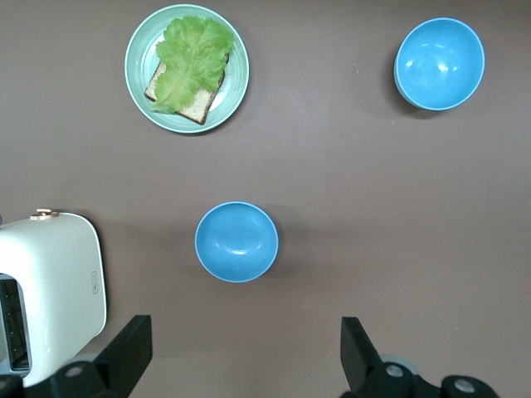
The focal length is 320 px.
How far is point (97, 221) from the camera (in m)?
0.567
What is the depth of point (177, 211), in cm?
56.4
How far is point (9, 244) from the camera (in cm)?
40.0
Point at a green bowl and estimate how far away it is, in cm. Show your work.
Pixel: (143, 60)
Opposite edges: (141, 23), (231, 113)
Apparent size = √((231 - 141)² + (113 - 23)²) = 127 px
Physical size ≈ 19.9 cm
Depth = focal length · physical size / apparent size = 320 · 19.9 / 127 = 50.1 cm
